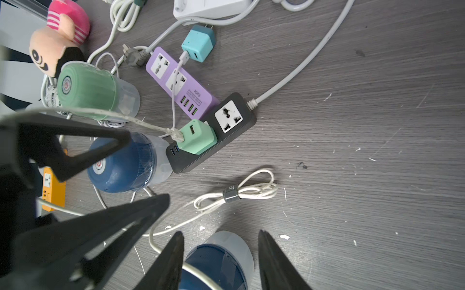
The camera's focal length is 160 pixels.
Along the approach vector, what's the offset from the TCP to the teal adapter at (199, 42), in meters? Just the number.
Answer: 0.241
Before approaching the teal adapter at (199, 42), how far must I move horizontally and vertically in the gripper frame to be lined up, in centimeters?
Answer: 4.2 to the left and 11.0 up
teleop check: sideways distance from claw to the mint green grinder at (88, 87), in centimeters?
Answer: 22.1 to the left
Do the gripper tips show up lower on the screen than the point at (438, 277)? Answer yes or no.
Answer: no
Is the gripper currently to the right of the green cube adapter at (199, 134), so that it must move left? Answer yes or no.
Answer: yes
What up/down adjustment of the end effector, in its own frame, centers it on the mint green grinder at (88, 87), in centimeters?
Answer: 5.1 up
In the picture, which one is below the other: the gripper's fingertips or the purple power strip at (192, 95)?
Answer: the gripper's fingertips
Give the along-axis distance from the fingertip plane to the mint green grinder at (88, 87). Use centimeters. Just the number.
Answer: 20.9
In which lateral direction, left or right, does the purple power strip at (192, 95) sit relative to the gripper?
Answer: left
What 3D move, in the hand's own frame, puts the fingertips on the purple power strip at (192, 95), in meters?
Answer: 0.053 to the left, 0.039 up and 0.210 forward
